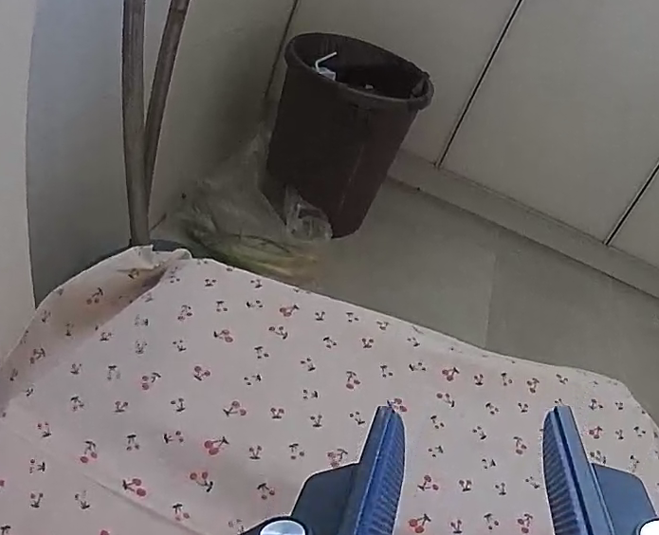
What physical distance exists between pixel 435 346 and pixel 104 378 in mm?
288

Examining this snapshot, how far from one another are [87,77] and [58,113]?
51 millimetres

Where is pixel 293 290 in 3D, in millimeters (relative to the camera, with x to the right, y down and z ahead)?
(-33, 21, 535)

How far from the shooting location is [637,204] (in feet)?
3.57

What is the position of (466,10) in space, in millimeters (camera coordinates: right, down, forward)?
(231, -476, 986)

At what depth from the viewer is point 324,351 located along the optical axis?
0.48 m

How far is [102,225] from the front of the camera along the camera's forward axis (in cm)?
72.8

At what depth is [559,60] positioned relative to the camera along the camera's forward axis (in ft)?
3.21

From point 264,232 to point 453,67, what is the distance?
1.569ft

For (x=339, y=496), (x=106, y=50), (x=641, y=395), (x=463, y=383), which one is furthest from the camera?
(x=641, y=395)

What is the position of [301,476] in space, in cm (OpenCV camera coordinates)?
(-2.4, 14.3, 39.0)

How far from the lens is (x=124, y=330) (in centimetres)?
45.7

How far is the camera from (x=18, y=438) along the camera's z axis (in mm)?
354

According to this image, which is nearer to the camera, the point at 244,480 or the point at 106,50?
the point at 244,480

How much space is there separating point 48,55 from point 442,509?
508 millimetres

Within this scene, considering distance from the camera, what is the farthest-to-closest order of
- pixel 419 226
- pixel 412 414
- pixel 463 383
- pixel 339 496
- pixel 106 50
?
pixel 419 226, pixel 106 50, pixel 463 383, pixel 412 414, pixel 339 496

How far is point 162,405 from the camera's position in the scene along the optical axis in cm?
41.1

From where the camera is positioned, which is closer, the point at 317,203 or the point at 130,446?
the point at 130,446

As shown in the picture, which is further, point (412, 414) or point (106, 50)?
point (106, 50)

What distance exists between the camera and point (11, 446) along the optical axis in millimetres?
347

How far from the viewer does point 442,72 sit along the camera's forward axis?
1.07 metres

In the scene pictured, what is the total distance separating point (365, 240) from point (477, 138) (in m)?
0.31

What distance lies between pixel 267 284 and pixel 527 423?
0.866 feet
